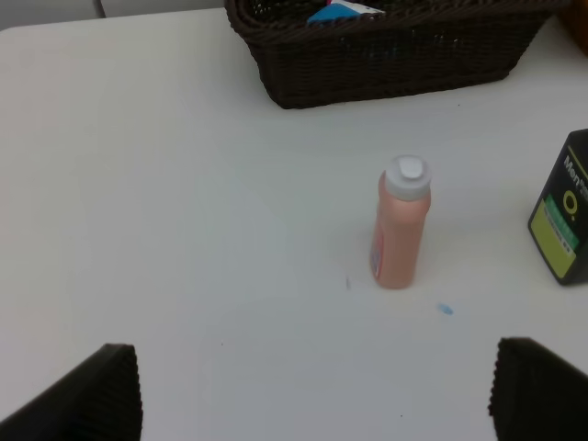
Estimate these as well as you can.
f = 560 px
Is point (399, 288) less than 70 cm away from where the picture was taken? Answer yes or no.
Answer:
yes
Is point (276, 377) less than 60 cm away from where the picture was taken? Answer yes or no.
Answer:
yes
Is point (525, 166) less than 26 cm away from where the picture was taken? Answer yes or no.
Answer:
no
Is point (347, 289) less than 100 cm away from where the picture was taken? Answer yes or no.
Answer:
yes
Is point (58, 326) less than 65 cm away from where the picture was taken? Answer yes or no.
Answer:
yes
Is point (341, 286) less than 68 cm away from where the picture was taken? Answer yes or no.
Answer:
yes
